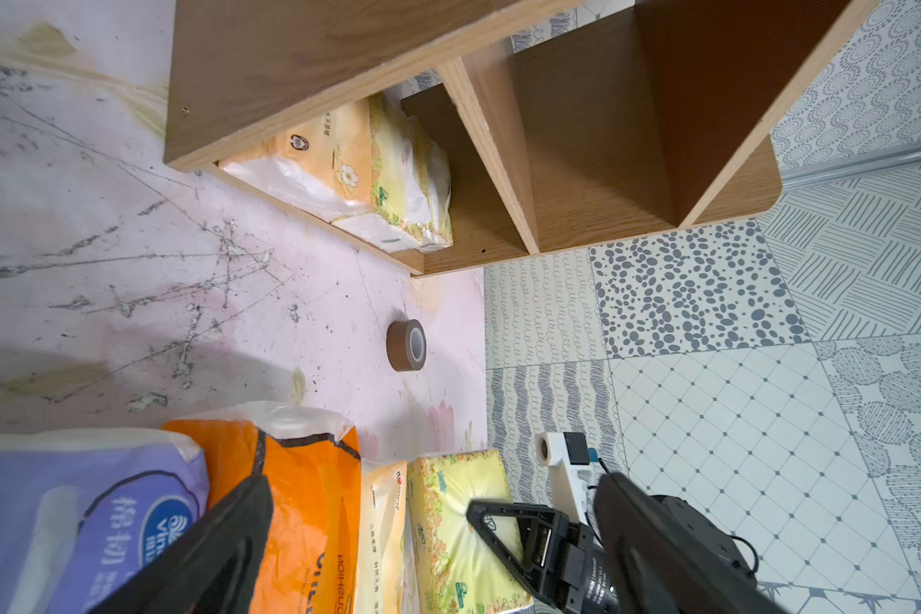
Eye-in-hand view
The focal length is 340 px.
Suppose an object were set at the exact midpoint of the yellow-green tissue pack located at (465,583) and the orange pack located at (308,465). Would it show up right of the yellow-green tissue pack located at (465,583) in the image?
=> no
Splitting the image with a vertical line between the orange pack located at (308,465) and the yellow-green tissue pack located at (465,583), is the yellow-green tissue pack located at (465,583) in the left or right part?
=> right
